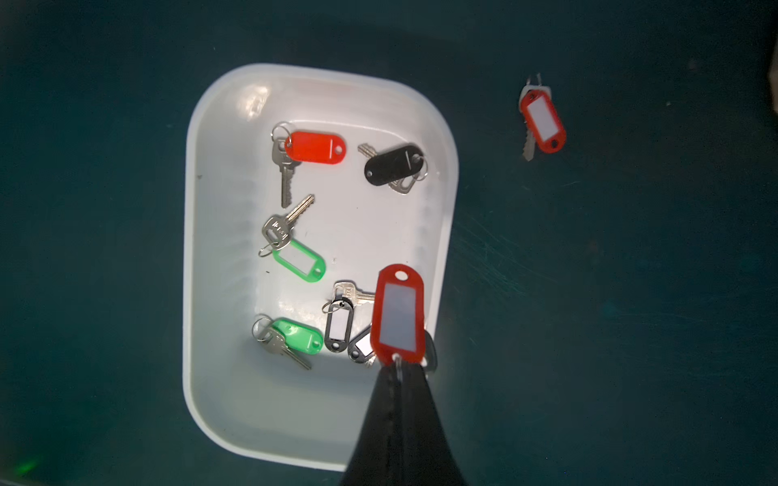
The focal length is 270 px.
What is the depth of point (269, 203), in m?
0.23
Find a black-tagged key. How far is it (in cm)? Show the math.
Pixel: (395, 164)
Opposite edges: (364, 174), (423, 156)
Apparent size = √((423 - 364)² + (174 - 156)²) = 62 px
True size ≈ 4.8 cm
Depth = focal length × true size / apparent size = 270 × 4.8 / 62 = 20.9 cm
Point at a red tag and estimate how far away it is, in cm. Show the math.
Pixel: (536, 107)
Opposite edges: (529, 91), (557, 151)
Apparent size = √((557 - 529)² + (151 - 91)²) = 66 px
True size ≈ 4.9 cm
Depth = focal length × true size / apparent size = 270 × 4.9 / 66 = 20.0 cm
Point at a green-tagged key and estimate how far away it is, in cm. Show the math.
Pixel: (304, 338)
Opposite edges: (277, 329), (322, 345)
Apparent size = √((322 - 277)² + (345 - 329)²) = 48 px
True size ≈ 4.2 cm
Depth = focal length × true size / apparent size = 270 × 4.2 / 48 = 23.6 cm
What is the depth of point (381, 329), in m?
0.10
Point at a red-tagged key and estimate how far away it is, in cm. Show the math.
Pixel: (398, 308)
Opposite edges: (372, 315), (423, 313)
Apparent size = √((423 - 372)² + (315 - 313)²) = 51 px
True size ≈ 1.9 cm
Depth = focal length × true size / apparent size = 270 × 1.9 / 51 = 10.1 cm
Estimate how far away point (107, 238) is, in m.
0.24
